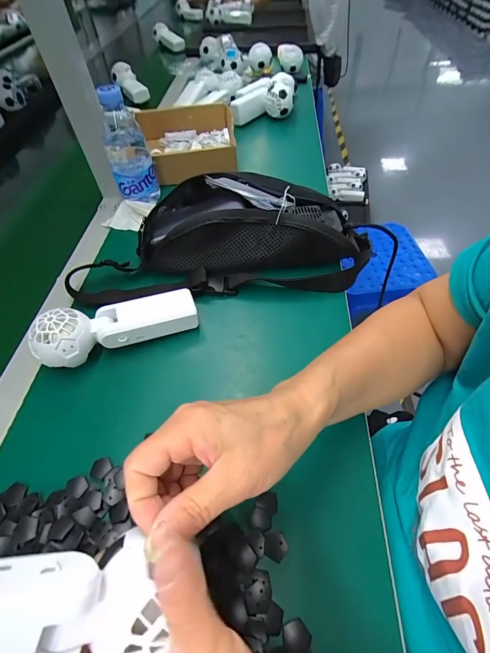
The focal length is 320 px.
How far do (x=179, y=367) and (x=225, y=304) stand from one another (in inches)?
3.95

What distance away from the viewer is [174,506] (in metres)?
0.172

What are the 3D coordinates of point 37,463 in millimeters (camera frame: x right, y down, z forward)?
(-189, 125, 295)

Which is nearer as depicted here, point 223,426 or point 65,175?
point 223,426

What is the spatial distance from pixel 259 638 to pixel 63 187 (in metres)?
0.674

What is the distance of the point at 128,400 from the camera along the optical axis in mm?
328

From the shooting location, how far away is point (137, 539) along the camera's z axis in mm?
173

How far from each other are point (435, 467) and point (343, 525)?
8.7cm

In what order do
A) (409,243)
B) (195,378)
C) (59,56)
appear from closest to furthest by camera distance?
(195,378), (59,56), (409,243)

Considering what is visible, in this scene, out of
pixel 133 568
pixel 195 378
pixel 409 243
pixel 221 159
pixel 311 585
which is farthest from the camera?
pixel 409 243

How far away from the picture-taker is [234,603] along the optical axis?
232 millimetres

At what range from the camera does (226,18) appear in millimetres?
1315

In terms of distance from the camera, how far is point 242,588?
23.3 centimetres

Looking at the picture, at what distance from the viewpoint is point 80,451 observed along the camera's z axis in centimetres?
30.1

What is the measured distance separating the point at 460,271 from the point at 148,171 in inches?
17.80

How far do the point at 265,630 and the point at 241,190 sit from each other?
0.421m

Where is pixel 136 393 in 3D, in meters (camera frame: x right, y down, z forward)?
(-0.111, 0.069, 0.332)

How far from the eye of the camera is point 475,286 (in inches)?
9.17

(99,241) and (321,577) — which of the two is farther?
(99,241)

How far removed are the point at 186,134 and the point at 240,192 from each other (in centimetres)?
37.4

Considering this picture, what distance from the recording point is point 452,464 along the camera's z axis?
0.670ft

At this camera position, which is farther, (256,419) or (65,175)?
(65,175)

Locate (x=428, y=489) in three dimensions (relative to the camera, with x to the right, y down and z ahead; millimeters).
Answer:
(126, 112, 223)
